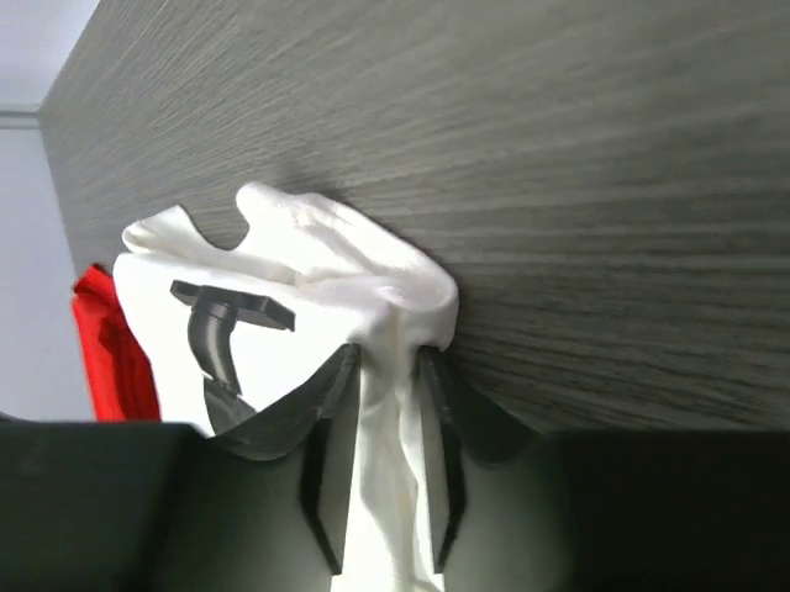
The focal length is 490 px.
How far must I push the gripper forward so the fingertips line up with the white cloth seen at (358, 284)? Give it in cm.
1.8

Check whether the end effector's approach axis comes within 3 cm of the white cloth. Yes or no?
Yes

